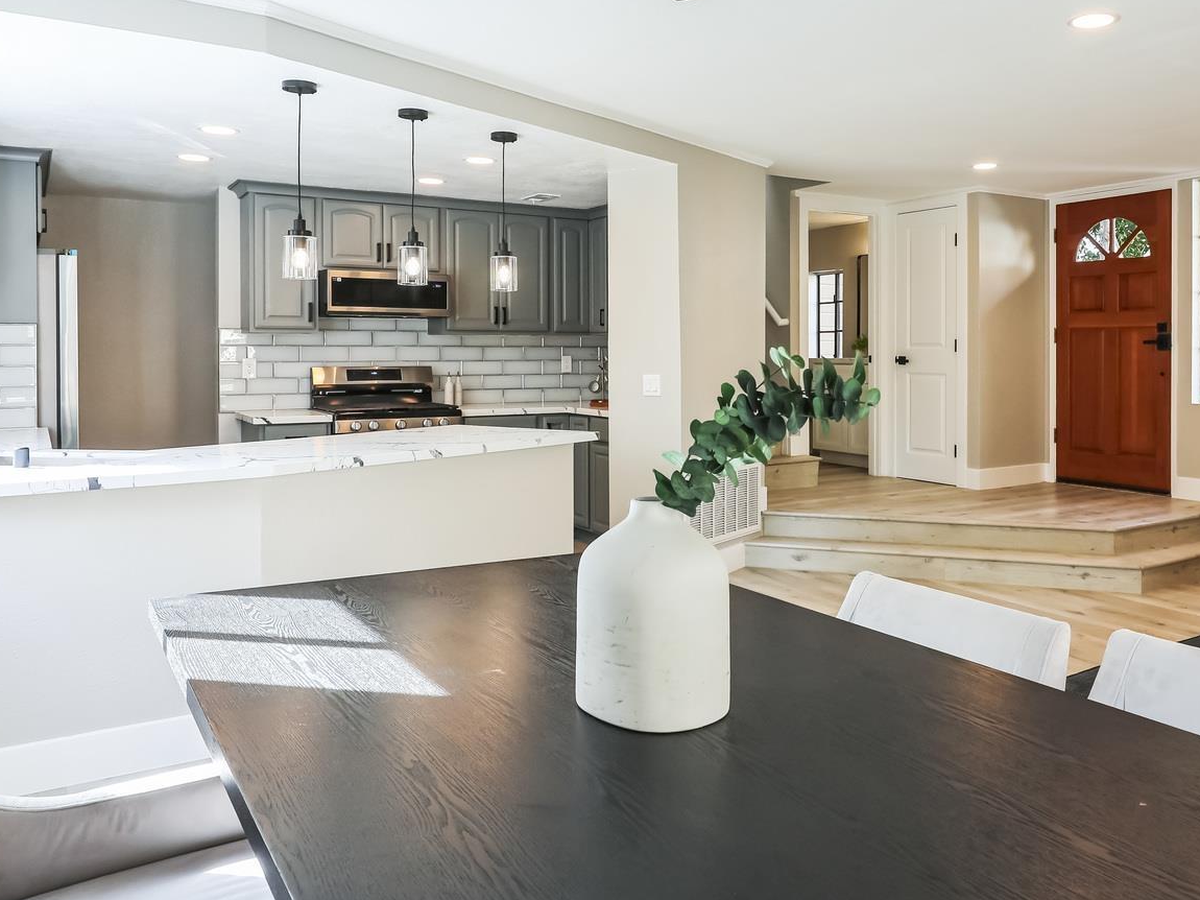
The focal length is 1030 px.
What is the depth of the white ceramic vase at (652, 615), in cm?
124.5
